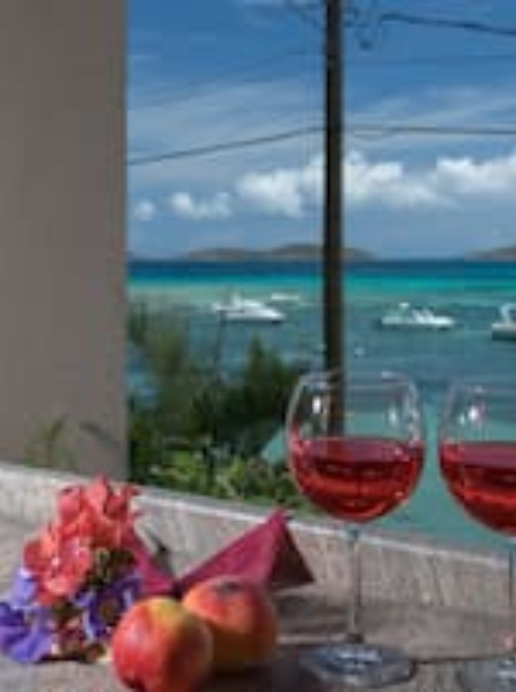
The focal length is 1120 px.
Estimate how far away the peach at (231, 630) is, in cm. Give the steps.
Endpoints: (182, 604), (274, 604)
Actual size ≈ 5.5 cm
Size in the image = 274 - 182 = 92 px
Distance from the camera = focal length × actual size / size in the image = 1120 × 5.5 / 92 = 67.0 cm
